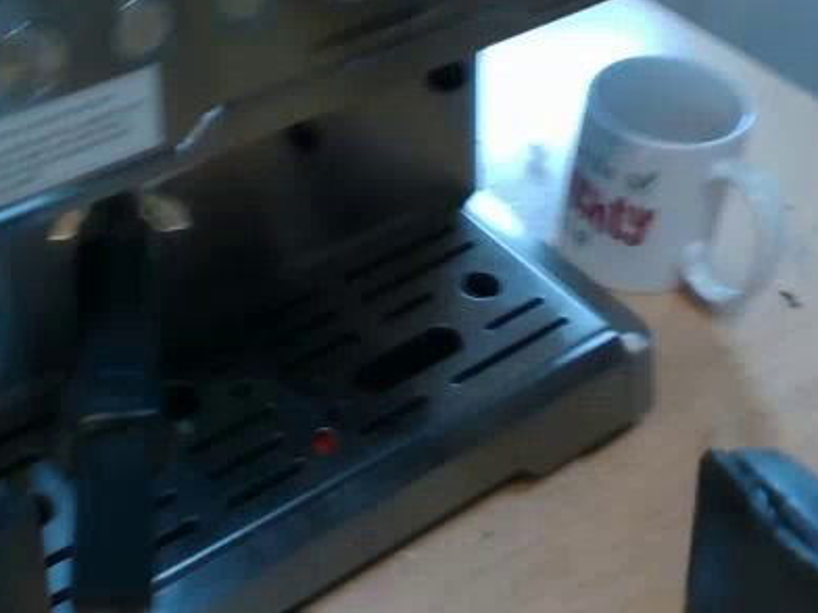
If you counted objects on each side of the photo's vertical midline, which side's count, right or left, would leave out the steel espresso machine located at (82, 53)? Right
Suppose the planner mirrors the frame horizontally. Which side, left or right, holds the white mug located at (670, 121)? Left
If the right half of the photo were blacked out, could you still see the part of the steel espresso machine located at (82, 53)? Yes
